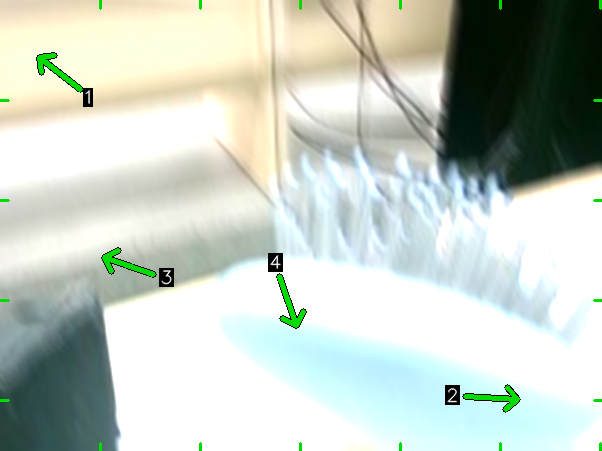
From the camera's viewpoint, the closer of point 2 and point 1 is point 2.
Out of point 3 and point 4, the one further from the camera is point 3.
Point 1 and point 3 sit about 48.6 cm from each other.
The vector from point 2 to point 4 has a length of 3.3 cm.
